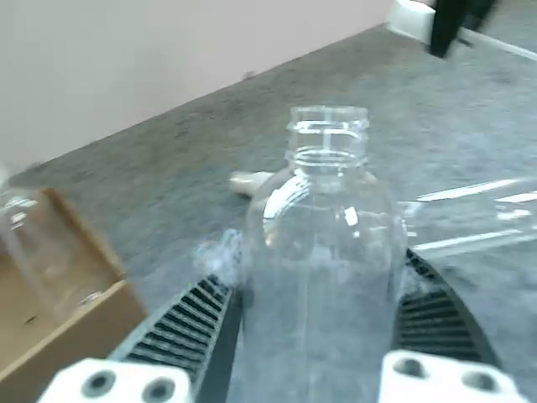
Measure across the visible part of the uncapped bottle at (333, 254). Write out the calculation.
Actual span ≈ 4.6 cm
Opposite edges: (242, 254), (403, 254)
Span in pixels = 403 - 242 = 161 px
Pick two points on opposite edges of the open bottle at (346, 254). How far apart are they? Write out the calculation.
Actual span ≈ 4.7 cm
Opposite edges: (243, 253), (405, 256)
Span in pixels = √((405 - 243)² + (256 - 253)²) = 162 px
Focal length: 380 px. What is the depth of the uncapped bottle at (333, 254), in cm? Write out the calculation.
Distance from the camera = focal length · actual span / span in pixels = 380 · 4.6 / 161 = 10.9 cm
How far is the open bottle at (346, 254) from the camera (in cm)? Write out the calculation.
Distance from the camera = focal length · actual span / span in pixels = 380 · 4.7 / 162 = 11.0 cm
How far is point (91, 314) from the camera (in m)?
0.206
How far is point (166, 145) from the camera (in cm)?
39.6
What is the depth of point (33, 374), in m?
0.196
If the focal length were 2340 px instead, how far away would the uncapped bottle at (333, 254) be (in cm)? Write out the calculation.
Distance from the camera = focal length · actual span / span in pixels = 2340 · 4.6 / 161 = 66.9 cm
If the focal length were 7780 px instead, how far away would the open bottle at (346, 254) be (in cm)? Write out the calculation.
Distance from the camera = focal length · actual span / span in pixels = 7780 · 4.7 / 162 = 225.7 cm
